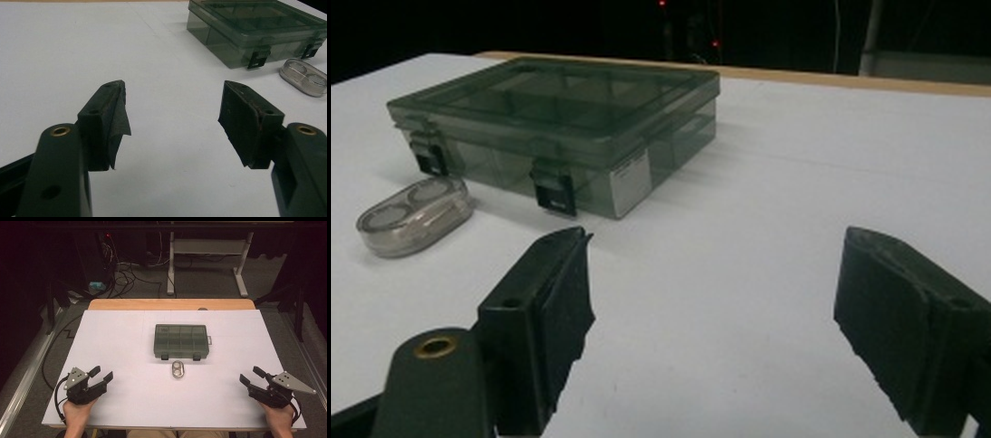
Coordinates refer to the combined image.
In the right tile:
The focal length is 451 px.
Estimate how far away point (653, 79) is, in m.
0.34
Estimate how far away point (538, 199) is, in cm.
26.3
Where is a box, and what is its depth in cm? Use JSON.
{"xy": [561, 129], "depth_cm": 24.1}
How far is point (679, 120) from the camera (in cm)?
27.7
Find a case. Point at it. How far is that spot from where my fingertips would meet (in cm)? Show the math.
Where the fingertips would meet: pixel (713, 274), depth ≈ 11.2 cm
Case: pixel (417, 213), depth ≈ 24.7 cm
Ahead = object depth − fingertip depth = 24.7 − 11.2 = 13.5 cm
Right of the fingertips ≈ -15.3 cm
Down from the fingertips ≈ -2.5 cm
Straight-line distance = √(ahead² + right² + down²) = √(13.5² + (-15.3)² + (-2.5)²) = 20.6 cm
